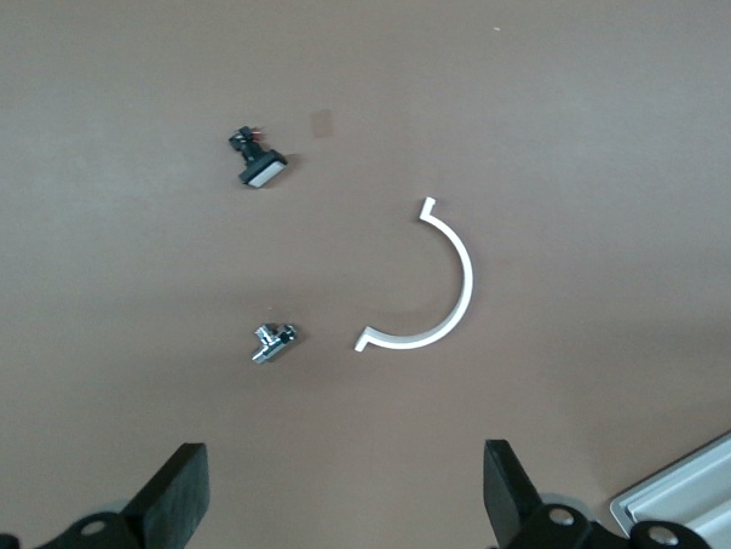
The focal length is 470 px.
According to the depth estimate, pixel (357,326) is 0.557 meters from the camera.
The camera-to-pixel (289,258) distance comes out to 0.552 meters.
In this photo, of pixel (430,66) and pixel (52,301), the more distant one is pixel (52,301).
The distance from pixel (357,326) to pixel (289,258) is 0.113 meters.
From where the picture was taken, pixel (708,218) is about 0.501 meters away.
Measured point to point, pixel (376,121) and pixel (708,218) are 0.380 meters apart.
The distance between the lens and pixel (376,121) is 0.519 meters.
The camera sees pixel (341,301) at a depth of 0.554 meters.
